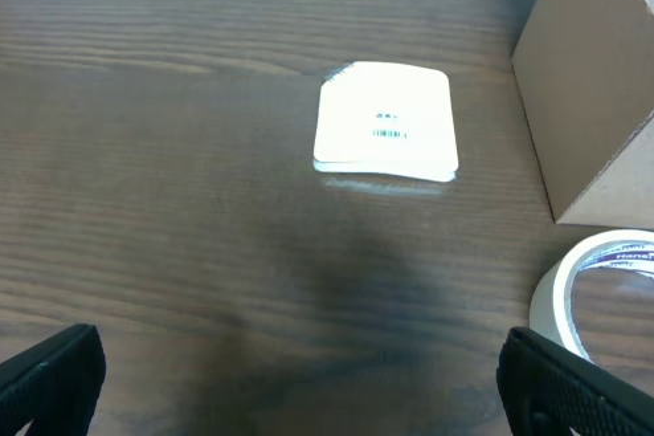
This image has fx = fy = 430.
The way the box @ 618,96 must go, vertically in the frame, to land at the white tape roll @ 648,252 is down.
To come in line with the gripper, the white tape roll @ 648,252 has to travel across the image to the left.
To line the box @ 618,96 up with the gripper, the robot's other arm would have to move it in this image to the left.
